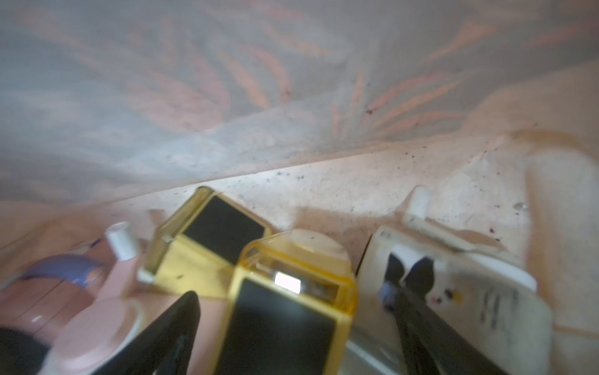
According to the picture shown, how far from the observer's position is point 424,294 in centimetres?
10.9

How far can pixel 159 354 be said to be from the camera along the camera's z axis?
0.07 metres

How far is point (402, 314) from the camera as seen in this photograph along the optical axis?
0.09m

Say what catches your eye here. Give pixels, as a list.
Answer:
- yellow sharpener (285,325)

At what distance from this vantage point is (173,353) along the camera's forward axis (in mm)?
80

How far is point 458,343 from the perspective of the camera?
64mm
